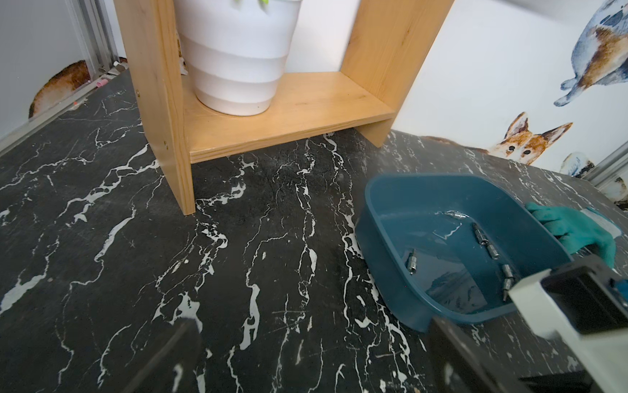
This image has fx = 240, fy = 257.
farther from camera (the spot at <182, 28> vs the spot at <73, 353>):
spot at <182, 28>
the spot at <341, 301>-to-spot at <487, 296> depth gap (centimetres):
5
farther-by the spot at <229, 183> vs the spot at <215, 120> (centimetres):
5
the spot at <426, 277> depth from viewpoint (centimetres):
29
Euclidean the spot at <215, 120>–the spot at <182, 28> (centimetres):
8
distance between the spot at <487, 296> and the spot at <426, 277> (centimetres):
8
